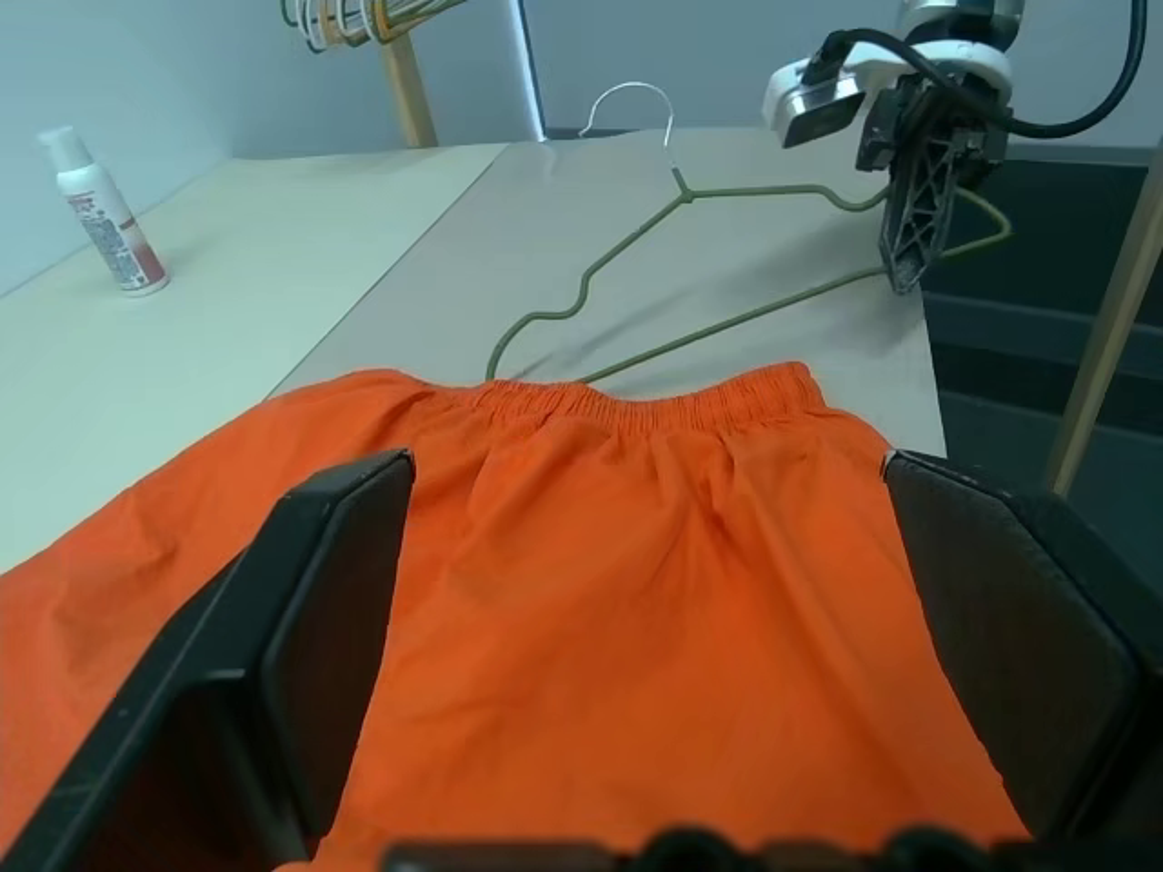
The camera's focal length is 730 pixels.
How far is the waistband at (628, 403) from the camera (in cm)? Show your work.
Physical size ≈ 16.0 cm
Edge pixels: (489, 412), (821, 392)
Apparent size = √((821 − 489)² + (412 − 392)²) = 333 px
Distance = focal length × physical size ÷ apparent size = 730 × 16.0 ÷ 333 = 35.1 cm
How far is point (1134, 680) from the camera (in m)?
0.06
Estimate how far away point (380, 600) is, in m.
0.09
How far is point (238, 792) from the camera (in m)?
0.07
